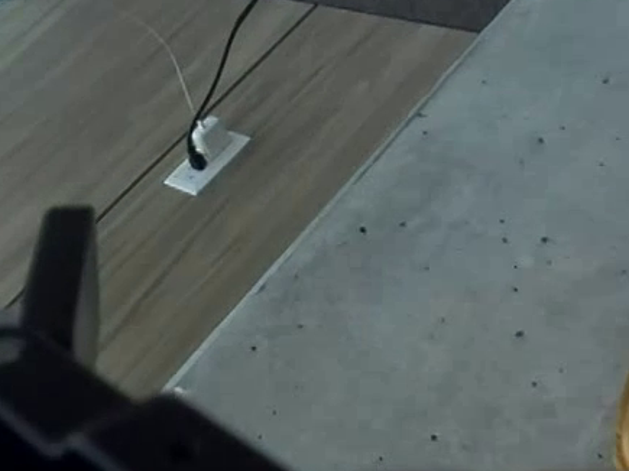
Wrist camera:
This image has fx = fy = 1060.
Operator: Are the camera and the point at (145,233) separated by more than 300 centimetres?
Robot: No
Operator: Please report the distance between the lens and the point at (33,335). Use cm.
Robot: 11.7 centimetres.
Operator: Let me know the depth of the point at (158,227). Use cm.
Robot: It's roughly 171.4 centimetres from the lens.
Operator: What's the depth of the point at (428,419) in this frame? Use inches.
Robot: 21.8 inches from the camera.
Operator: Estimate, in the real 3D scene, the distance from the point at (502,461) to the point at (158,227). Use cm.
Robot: About 124.6 centimetres, straight-line.
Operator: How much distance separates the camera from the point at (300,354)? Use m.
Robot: About 0.614 metres from the camera.
